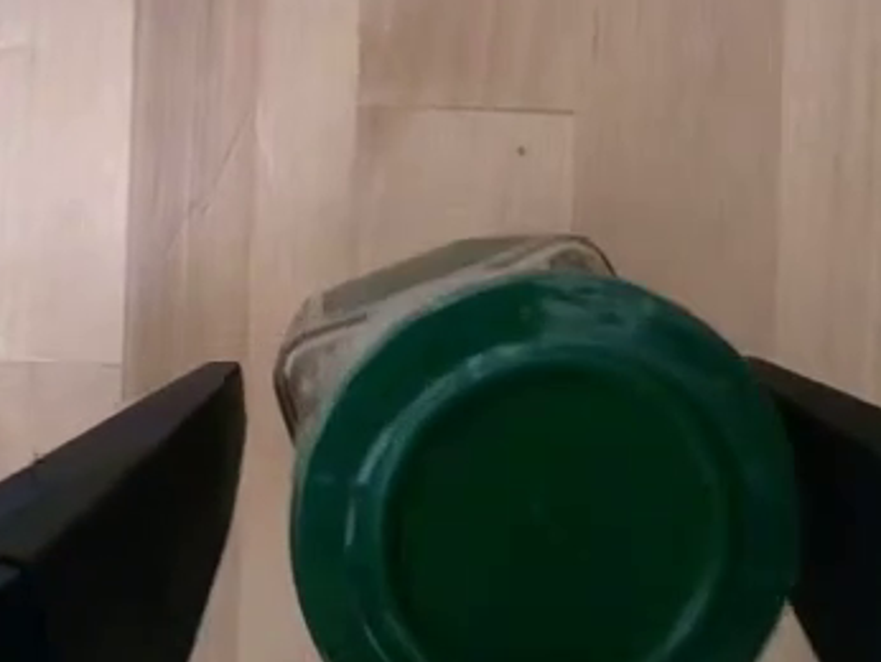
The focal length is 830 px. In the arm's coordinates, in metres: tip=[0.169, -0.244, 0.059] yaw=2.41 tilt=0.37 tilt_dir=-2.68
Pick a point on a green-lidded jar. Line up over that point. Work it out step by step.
Green-lidded jar: at (535, 479)
Spot straight below the gripper: (469, 403)
Offset right in the image ≈ -0.003 m
Offset up in the image ≈ 0.001 m
Image right, in the arm's axes = (cos(yaw), sin(yaw)) = (cos(2.41), sin(2.41)) = (-0.744, 0.668)
Image up, in the arm's axes = (-sin(yaw), cos(yaw)) = (-0.668, -0.744)
Move = offset right · image right + offset up · image up = -0.003 · (-0.744, 0.668) + 0.001 · (-0.668, -0.744) = (0.002, -0.003) m
Target = tip + move = (0.169, -0.244) + (0.002, -0.003) = (0.171, -0.247) m
Distance to move = √(0.002² + (-0.003)²) = 0.004 m
Lined up before moving (within 0.02 m)? 0.004 < 0.02, so yes
